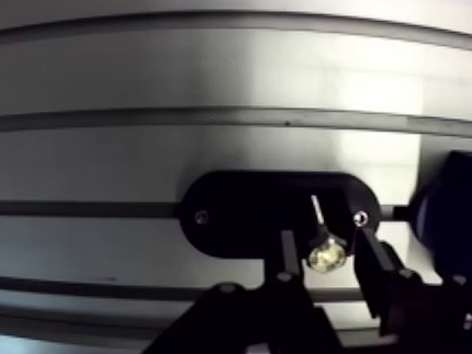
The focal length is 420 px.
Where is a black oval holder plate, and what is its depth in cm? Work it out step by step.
Location: (242, 204)
Endpoints: (178, 214), (380, 214)
Size in pixels = 380 - 178 = 202 px
True size: about 10.6 cm
Distance = focal length * true size / size in pixels = 420 * 10.6 / 202 = 22.0 cm
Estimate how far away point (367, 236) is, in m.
0.168
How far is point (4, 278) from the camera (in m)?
0.235
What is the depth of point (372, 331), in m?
0.247
